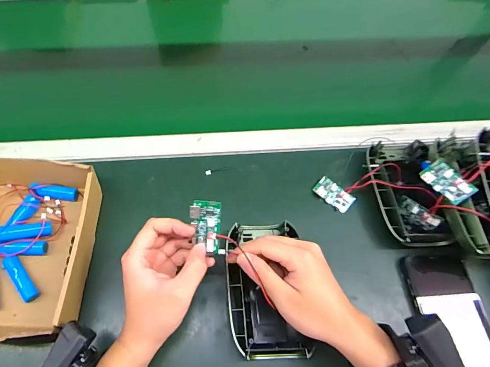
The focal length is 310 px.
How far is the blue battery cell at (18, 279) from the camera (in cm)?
40.6
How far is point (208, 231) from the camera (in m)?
0.33
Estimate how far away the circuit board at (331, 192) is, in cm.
47.5
